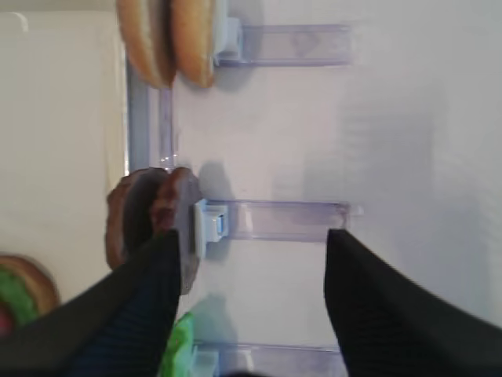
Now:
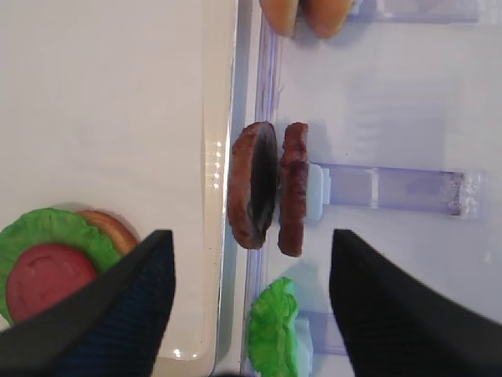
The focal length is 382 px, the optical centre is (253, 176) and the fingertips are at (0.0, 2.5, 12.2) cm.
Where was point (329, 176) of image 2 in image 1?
[225, 213]
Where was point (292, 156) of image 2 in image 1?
[161, 204]
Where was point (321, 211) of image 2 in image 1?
[204, 249]
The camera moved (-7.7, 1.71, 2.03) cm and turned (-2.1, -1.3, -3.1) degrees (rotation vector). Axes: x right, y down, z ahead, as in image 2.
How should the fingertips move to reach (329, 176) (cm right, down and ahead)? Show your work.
In image 1: (225, 213)
Lens distortion: small
Without the rotation = (225, 213) rotated by (2.1, 1.3, 3.1) degrees = (232, 198)
Disparity in x = 232 - 329 = -97 px
Pixels from centre = 232 - 253 = -21 px
Depth = (focal length * move right - pixels from centre * move ahead) / disparity = (382 * (-7.7) - (-21) * 2.03) / (-97) = (-2941.4 - (-42.63)) / (-97) = -2898.77 / (-97) = 29.9 cm
Right of the camera = (x - centre x) * depth / focal length = (329 - 253) * 29.9 / 382 = 5.9 cm
Down from the camera = (y - centre y) * depth / focal length = (176 - 176) * 29.9 / 382 = 0.0 cm
Offset = (right, down, depth) - fingertips = (5.9, 0.0, 29.9) - (0.0, 2.5, 12.2) = (5.9, -2.5, 17.7) cm
Would closing now pinch that exact spot? no
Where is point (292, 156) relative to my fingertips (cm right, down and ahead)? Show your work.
In image 1: (161, 204)
Lens distortion: small
Without the rotation = (161, 204) rotated by (2.1, 1.3, 3.1) degrees = (169, 185)
Disparity in x = 169 - 292 = -123 px
Pixels from centre = 169 - 253 = -84 px
Depth = (focal length * move right - pixels from centre * move ahead) / disparity = (382 * (-7.7) - (-84) * 2.03) / (-123) = (-2941.4 - (-170.52)) / (-123) = -2770.88 / (-123) = 22.5 cm
Right of the camera = (x - centre x) * depth / focal length = (292 - 253) * 22.5 / 382 = 2.3 cm
Down from the camera = (y - centre y) * depth / focal length = (156 - 176) * 22.5 / 382 = -1.2 cm
Offset = (right, down, depth) - fingertips = (2.3, -1.2, 22.5) - (0.0, 2.5, 12.2) = (2.3, -3.7, 10.3) cm
Would closing now pinch that exact spot? no
